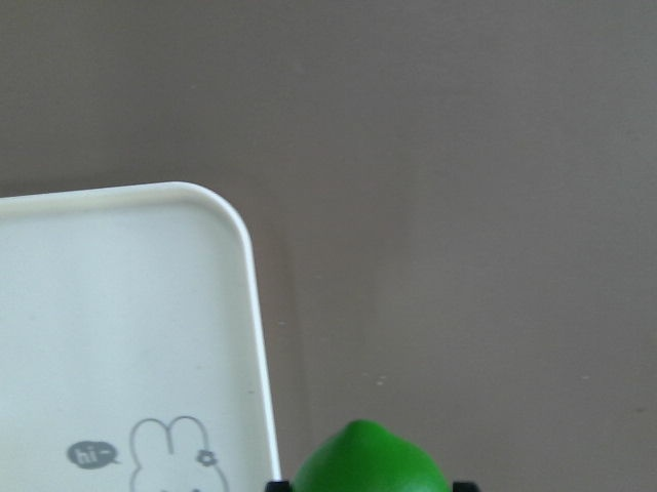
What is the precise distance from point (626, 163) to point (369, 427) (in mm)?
172

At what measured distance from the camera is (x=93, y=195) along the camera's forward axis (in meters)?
0.235

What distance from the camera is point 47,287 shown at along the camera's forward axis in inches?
9.43

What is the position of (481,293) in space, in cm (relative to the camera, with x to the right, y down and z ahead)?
(7.5, 2.4, 23.4)

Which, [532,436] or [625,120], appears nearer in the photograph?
[625,120]

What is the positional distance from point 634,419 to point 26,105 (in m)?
0.344

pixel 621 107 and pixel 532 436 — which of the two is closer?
pixel 621 107

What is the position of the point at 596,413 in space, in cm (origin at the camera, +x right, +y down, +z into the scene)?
(13.4, 8.5, 23.8)

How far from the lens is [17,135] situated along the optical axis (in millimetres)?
240

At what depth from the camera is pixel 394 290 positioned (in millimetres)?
237

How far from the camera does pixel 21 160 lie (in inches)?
9.49

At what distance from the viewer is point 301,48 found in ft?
0.738

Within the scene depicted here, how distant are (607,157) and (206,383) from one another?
0.224m

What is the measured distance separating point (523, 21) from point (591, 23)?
31 millimetres

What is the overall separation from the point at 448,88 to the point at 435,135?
0.073 feet

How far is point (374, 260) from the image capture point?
23.6 centimetres

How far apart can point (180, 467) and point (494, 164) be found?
22.0 cm

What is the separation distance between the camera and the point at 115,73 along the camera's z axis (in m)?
0.232

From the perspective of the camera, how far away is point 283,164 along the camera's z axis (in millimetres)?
233

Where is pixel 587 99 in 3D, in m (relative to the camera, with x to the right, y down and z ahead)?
(0.119, -0.067, 0.219)

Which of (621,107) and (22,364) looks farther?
(22,364)
